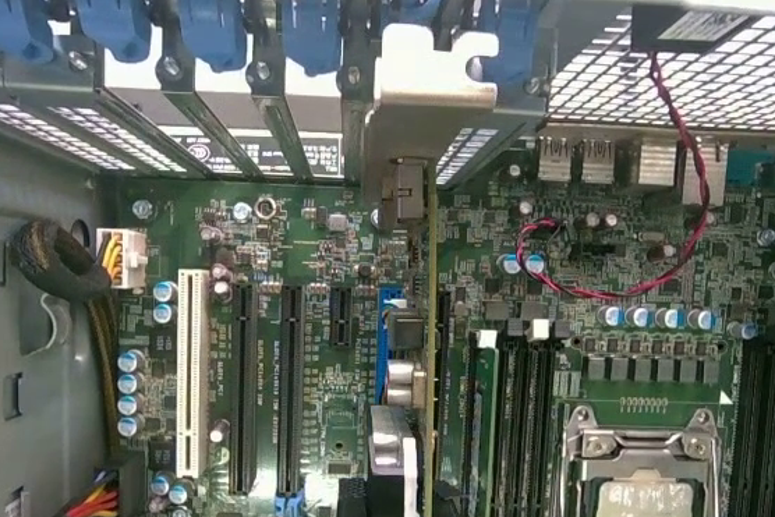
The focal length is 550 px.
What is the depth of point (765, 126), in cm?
19.6
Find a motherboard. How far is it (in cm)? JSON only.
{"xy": [317, 403], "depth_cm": 23.9}
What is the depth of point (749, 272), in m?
0.24
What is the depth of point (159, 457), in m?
0.23
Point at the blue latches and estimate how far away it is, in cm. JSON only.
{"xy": [219, 17], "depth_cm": 10.8}
